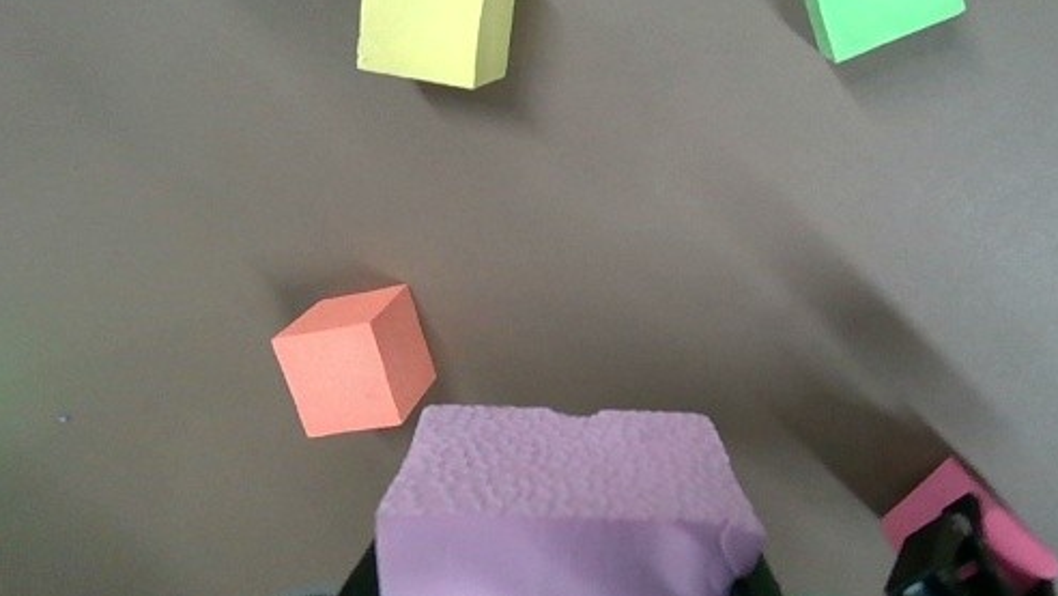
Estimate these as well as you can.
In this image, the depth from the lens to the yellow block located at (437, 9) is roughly 38.8 cm.
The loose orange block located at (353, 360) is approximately 8.0 cm in width.
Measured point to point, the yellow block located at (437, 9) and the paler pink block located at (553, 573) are 31.8 cm apart.
